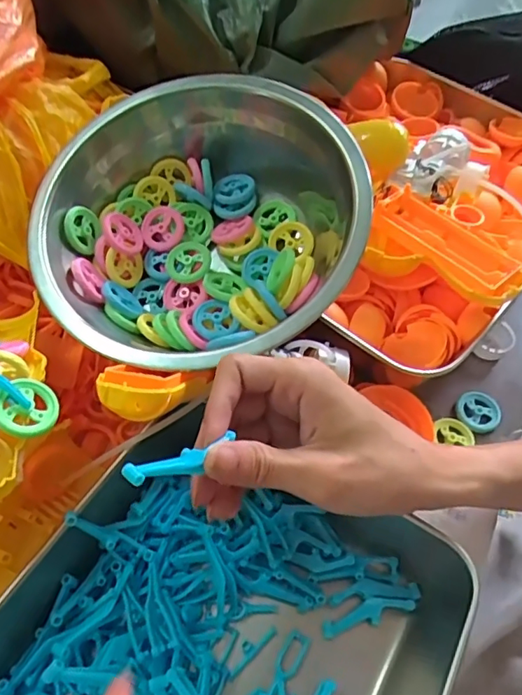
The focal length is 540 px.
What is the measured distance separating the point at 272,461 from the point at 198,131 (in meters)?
0.241

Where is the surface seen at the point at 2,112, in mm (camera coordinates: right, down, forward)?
(-165, -150, 342)

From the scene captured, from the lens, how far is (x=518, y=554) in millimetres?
412

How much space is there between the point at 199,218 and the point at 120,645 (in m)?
0.258

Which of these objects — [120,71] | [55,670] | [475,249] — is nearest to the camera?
[55,670]

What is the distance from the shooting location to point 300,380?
0.250 m

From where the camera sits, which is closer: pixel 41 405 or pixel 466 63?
pixel 41 405

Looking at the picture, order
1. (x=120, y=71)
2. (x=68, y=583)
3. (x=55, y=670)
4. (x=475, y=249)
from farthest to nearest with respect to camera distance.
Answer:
(x=120, y=71), (x=475, y=249), (x=68, y=583), (x=55, y=670)

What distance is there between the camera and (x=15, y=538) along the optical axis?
0.298m

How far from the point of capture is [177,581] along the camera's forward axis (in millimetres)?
298

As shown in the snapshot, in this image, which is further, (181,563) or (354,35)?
(354,35)

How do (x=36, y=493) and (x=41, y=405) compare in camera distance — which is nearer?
(x=41, y=405)

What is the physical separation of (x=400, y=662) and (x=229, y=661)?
0.093 meters

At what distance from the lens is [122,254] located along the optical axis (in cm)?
34.6

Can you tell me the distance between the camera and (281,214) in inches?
14.58

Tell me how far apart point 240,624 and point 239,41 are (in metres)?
0.391

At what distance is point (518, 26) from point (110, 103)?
14.68 inches

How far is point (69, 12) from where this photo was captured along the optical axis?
0.419m

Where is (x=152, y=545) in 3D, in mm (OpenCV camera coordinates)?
(-62, 112, 305)

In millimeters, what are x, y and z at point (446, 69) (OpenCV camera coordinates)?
(171, -256, 493)

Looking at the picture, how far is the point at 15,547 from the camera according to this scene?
0.296 m

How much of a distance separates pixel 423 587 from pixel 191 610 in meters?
0.129

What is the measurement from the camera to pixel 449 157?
393 millimetres
